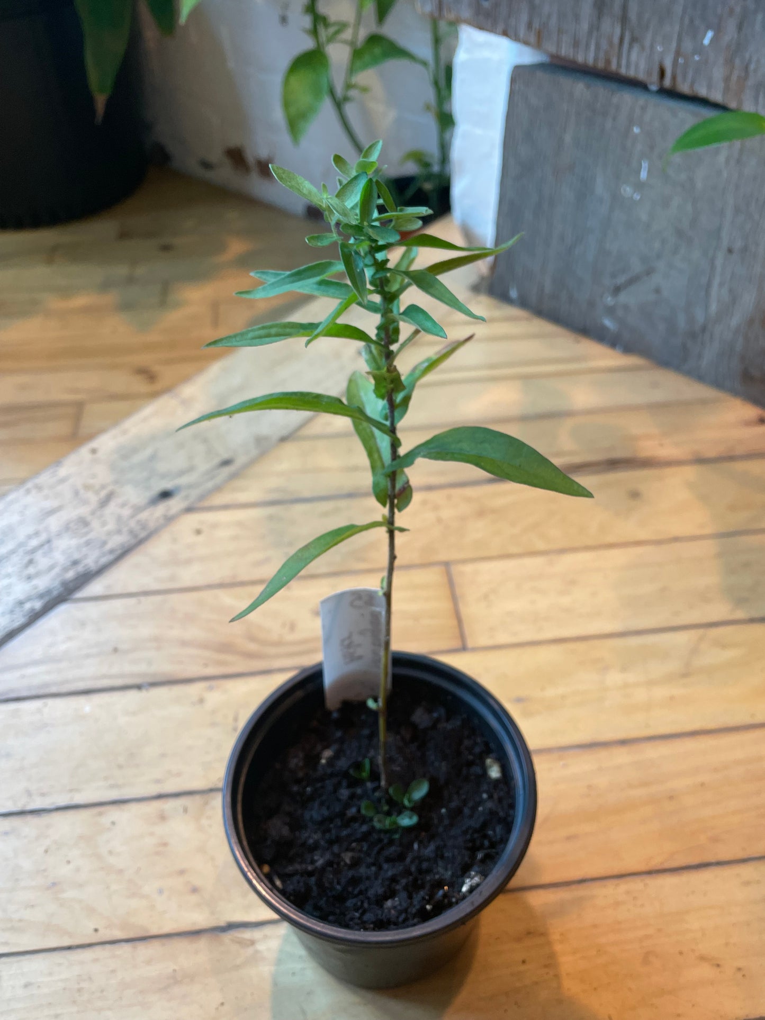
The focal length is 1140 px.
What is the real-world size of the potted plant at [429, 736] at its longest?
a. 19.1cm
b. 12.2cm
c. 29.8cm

c.

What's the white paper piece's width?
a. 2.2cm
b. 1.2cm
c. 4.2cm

a.

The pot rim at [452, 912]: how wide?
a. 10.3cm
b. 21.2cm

a.

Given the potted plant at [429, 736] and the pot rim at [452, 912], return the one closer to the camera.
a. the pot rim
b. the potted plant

a.

